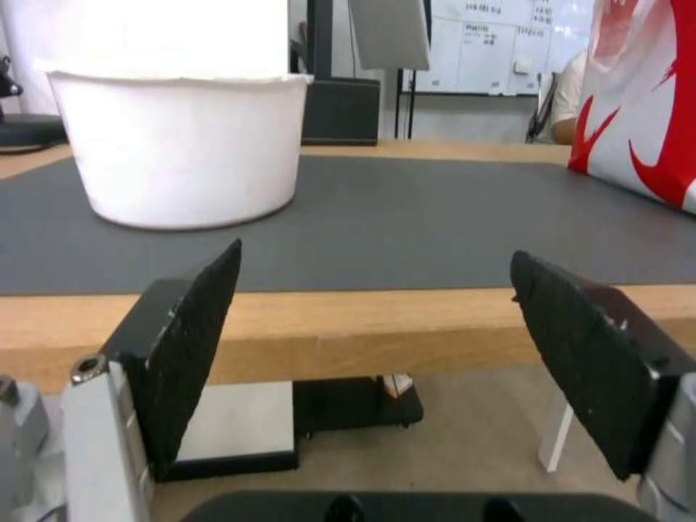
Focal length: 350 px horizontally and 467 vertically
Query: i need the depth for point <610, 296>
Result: 9.0 centimetres
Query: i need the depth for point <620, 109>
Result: 48.7 centimetres
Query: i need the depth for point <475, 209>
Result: 39.0 centimetres
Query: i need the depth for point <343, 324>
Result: 20.8 centimetres
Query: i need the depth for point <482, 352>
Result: 21.7 centimetres
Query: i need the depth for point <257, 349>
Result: 19.9 centimetres
